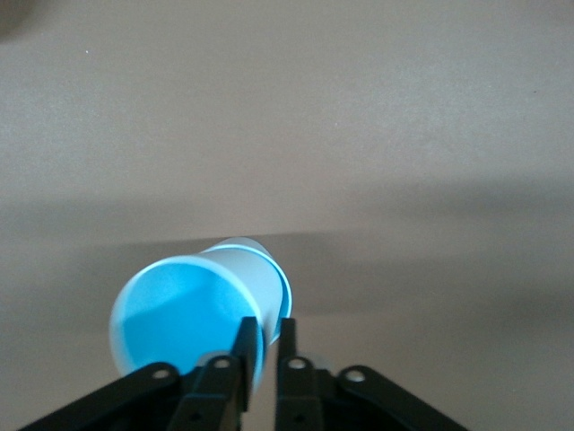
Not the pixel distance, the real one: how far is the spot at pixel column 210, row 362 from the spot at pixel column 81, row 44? The spot at pixel column 210, row 362 and the spot at pixel column 81, row 44 are 268 millimeters apart.
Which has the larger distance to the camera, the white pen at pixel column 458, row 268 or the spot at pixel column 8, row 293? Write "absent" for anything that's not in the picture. absent
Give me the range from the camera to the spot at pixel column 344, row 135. Seen from the camera, the spot at pixel column 344, row 135 lies at a depth of 289 millimeters.
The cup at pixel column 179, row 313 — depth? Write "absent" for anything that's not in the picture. The camera depth at the cup at pixel column 179, row 313 is 204 millimeters.
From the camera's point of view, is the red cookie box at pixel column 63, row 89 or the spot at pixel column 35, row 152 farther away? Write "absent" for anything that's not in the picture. absent
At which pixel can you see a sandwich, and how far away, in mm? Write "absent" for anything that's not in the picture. absent
